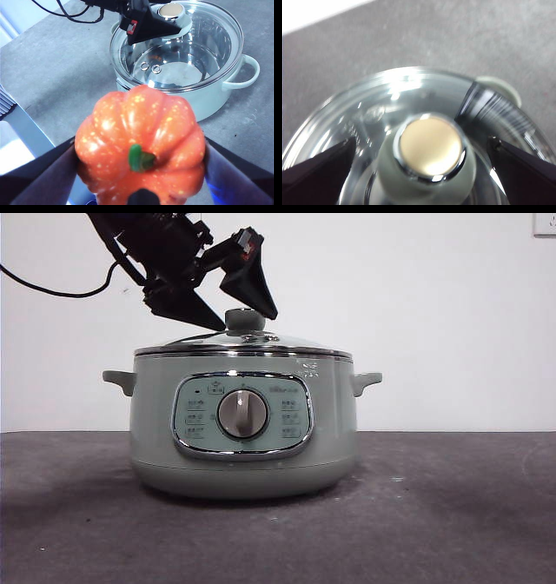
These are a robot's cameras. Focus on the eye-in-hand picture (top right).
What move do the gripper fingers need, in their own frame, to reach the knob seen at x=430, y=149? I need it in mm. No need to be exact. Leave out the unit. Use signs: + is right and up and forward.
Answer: (5, -2, -6)
